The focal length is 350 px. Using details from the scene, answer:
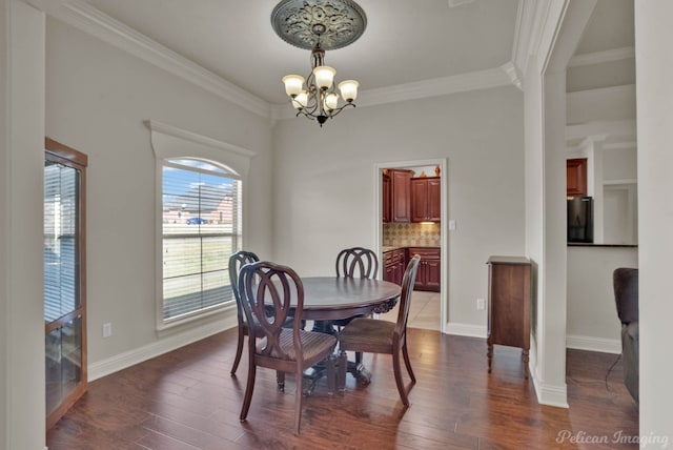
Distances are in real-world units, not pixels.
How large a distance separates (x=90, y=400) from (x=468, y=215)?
151 inches

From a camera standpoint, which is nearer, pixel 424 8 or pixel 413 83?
pixel 424 8

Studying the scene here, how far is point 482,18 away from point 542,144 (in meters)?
1.23

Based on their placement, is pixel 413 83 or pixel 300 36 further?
pixel 413 83

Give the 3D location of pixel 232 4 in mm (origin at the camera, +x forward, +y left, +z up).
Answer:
(2711, 792, 1685)

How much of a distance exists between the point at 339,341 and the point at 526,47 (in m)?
2.91

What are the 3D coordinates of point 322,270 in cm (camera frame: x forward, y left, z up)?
(485, 19, -63)

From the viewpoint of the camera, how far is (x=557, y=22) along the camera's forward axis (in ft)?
6.43

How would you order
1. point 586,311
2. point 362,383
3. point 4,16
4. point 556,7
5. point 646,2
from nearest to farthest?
point 646,2, point 4,16, point 556,7, point 362,383, point 586,311

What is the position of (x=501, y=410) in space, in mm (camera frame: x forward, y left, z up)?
(2352, -1092, -1232)

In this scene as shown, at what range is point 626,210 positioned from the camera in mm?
3693

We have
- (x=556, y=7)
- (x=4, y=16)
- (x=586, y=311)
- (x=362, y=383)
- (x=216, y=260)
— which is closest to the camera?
(x=4, y=16)

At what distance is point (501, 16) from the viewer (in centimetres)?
286

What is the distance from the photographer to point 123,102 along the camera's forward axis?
10.2 feet

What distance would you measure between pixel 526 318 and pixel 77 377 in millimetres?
3481

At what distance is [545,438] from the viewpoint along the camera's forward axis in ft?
6.68

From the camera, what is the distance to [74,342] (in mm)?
2539

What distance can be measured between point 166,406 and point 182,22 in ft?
9.81

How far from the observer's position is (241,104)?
450cm

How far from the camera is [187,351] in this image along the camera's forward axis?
3514 mm

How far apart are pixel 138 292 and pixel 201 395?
1.25 meters

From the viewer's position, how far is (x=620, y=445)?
1.98 metres

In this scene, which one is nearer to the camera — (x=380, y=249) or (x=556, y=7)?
(x=556, y=7)
